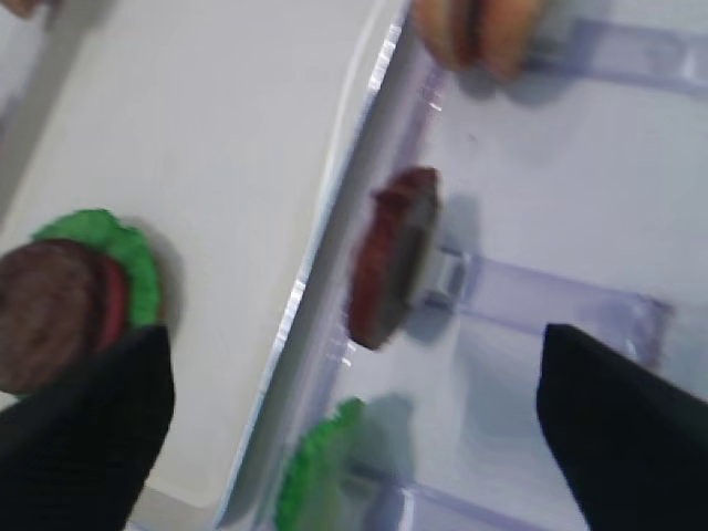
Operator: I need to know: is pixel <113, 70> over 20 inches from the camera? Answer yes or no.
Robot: No.
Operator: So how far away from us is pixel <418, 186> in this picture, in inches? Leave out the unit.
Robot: 8.9
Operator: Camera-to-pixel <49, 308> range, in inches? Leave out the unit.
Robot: 11.8
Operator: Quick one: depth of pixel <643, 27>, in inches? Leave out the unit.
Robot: 11.5
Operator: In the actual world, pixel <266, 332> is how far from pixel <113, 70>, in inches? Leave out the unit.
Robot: 8.7
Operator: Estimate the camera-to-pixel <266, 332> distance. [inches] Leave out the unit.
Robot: 12.5
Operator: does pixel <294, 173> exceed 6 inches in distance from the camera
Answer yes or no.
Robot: Yes.
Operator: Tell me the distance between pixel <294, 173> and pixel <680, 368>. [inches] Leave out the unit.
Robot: 9.0
